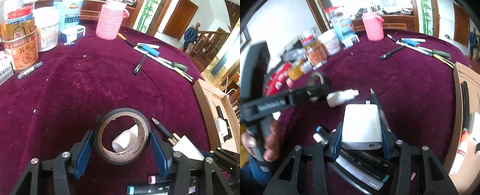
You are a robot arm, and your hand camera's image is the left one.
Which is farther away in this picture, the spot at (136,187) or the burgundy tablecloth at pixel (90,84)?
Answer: The burgundy tablecloth at pixel (90,84).
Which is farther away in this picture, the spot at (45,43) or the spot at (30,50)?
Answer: The spot at (45,43).
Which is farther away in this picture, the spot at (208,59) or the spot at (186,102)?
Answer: The spot at (208,59).
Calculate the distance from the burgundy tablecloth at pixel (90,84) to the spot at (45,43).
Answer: Approx. 17.0 cm.
